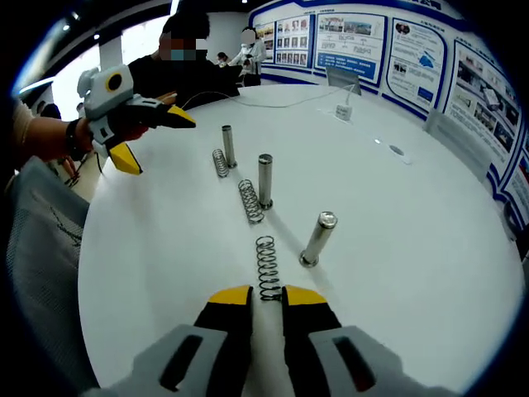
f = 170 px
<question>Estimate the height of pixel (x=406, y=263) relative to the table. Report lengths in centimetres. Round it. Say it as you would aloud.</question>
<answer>zero centimetres</answer>
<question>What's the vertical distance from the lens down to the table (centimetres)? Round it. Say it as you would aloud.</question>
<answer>fourteen centimetres</answer>
